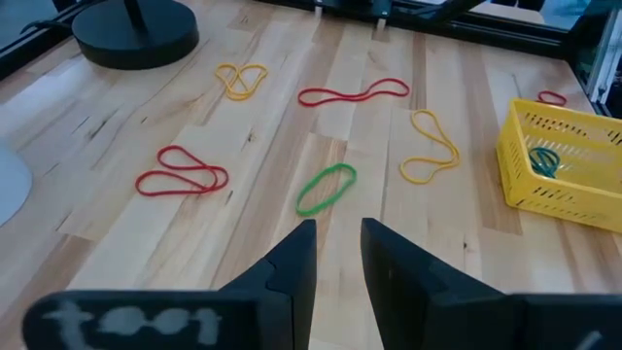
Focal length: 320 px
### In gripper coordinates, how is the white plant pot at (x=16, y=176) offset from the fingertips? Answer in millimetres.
left by 259; down by 32; forward by 148

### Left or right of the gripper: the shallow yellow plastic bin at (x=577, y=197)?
right

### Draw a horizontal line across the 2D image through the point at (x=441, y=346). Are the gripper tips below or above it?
above

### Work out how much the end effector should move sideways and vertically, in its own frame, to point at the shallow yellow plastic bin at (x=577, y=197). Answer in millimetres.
right by 217; down by 51

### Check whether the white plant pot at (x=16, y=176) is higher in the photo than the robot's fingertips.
yes

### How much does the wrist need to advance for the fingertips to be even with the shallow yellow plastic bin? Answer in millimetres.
150

